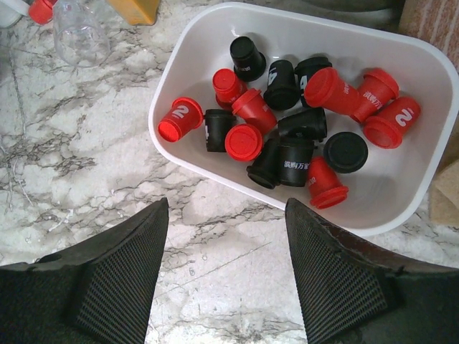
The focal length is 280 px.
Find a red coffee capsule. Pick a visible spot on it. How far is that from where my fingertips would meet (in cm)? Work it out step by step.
Where the fingertips would meet: at (220, 207), depth: about 14.9 cm
Red coffee capsule: at (386, 128), depth: about 24.0 cm
Ahead = object depth - fingertip depth = 24.0 - 14.9 = 9.1 cm
Right of the fingertips: about 13.9 cm
Down from the fingertips: about -5.7 cm
Straight-line distance = sqrt(ahead^2 + right^2 + down^2) = sqrt(9.1^2 + 13.9^2 + (-5.7)^2) = 17.6 cm
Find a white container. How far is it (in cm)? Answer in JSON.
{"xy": [389, 188], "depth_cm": 25.1}
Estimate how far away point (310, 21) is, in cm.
24.0
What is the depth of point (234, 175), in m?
0.29
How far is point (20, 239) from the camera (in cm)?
38.4
